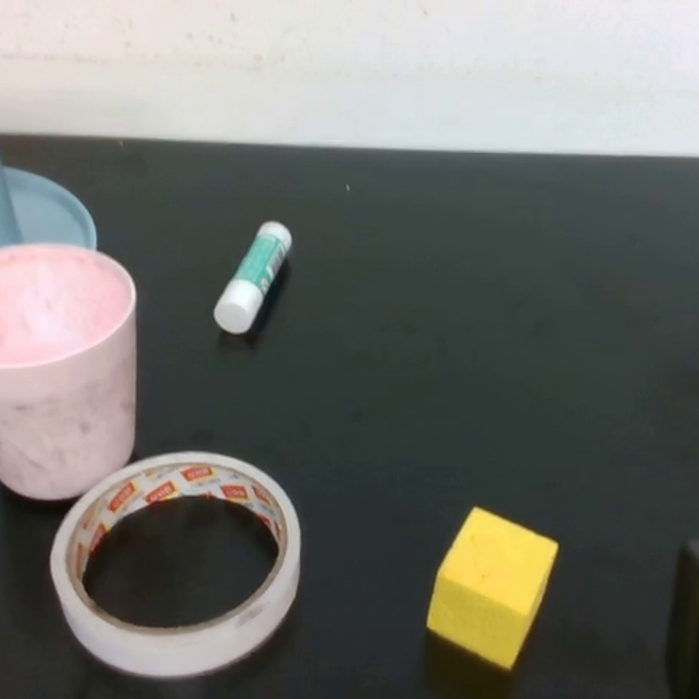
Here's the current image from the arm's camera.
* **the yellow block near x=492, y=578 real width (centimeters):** 3.5
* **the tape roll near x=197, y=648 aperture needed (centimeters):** 8.8
